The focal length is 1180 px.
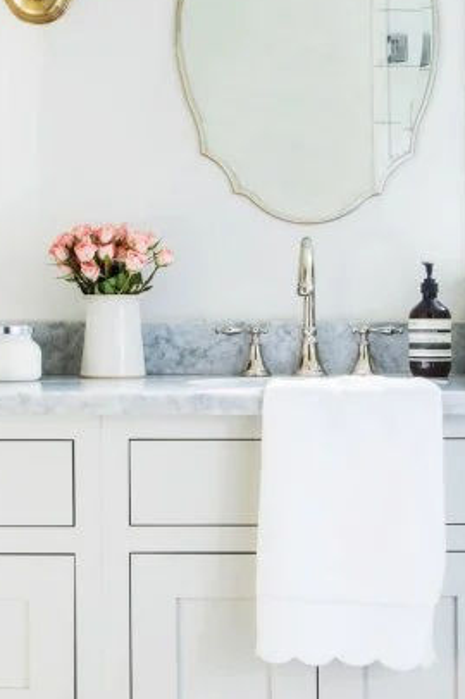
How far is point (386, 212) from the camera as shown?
237 centimetres

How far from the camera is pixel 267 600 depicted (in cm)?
167

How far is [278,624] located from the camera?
167cm

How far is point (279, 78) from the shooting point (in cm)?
235

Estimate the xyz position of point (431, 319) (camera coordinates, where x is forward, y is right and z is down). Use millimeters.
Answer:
(2209, 374, -57)

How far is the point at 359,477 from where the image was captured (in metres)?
1.66

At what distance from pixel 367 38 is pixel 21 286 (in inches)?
33.5

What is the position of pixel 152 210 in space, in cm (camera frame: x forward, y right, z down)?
(237, -16, -28)

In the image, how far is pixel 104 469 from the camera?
1760 mm

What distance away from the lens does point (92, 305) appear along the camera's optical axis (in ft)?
7.19

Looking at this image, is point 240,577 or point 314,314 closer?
point 240,577

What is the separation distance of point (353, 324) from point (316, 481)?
0.73m

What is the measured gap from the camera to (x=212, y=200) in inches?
93.3

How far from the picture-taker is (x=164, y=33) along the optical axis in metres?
2.37

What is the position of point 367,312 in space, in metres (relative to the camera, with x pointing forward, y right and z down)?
(2.37, 0.27, -0.07)

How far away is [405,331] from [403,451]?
0.73 metres

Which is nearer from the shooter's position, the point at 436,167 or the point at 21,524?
the point at 21,524

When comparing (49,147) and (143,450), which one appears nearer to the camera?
(143,450)

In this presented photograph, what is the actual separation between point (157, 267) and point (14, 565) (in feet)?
2.38

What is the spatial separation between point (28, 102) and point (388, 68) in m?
0.72

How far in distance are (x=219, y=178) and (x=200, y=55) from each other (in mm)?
244
